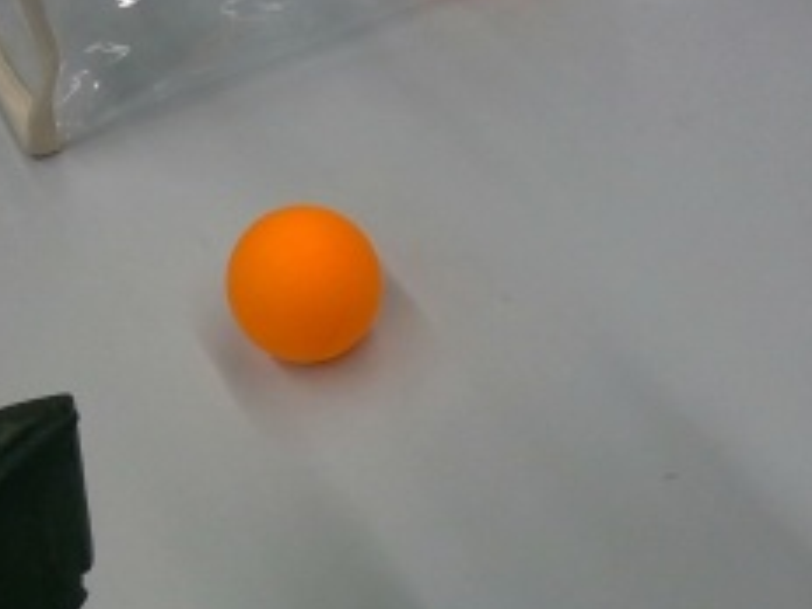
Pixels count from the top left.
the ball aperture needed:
1.5 inches
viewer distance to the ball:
7.1 inches
